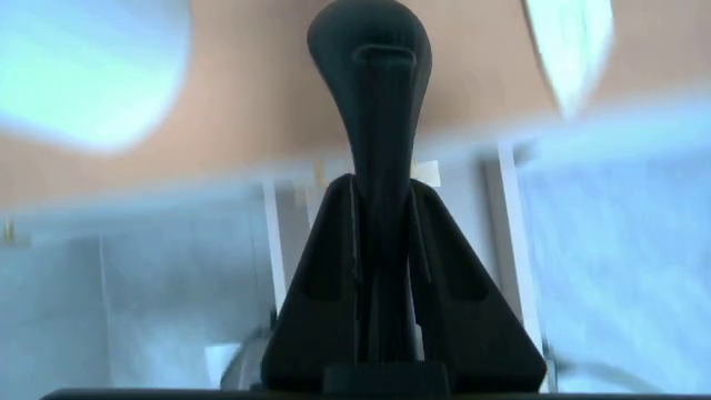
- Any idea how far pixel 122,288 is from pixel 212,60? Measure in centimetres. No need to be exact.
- About 120 centimetres apart.
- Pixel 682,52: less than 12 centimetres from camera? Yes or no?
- No.
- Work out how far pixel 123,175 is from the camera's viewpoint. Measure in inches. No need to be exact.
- Close to 11 inches.
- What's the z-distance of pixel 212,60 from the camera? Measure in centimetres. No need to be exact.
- Somewhere near 26 centimetres.
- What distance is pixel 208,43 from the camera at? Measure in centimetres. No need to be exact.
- Approximately 26 centimetres.
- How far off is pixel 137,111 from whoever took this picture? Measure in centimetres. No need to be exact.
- Roughly 27 centimetres from the viewpoint.
